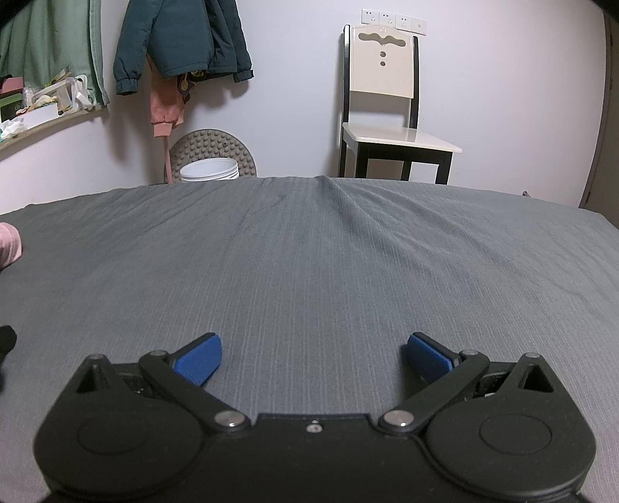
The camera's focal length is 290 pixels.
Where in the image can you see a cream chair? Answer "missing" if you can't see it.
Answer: [382, 89]
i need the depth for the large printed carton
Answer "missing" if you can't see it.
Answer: missing
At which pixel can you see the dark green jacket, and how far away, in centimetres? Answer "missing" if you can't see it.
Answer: [185, 42], 70.5 cm
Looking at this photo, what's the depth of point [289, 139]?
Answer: Its depth is about 132.9 cm.
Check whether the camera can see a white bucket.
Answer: yes
